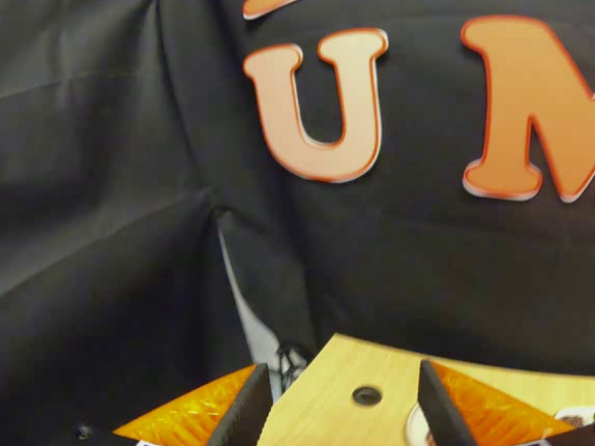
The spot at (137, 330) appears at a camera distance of 69.4 centimetres.
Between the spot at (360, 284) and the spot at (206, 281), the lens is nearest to the spot at (360, 284).
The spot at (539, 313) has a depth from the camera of 42.6 centimetres.
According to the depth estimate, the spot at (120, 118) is 65.3 centimetres from the camera.
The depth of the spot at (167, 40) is 71.0 centimetres.
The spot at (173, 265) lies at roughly 79.0 centimetres from the camera.
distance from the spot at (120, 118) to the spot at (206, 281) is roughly 54.7 centimetres
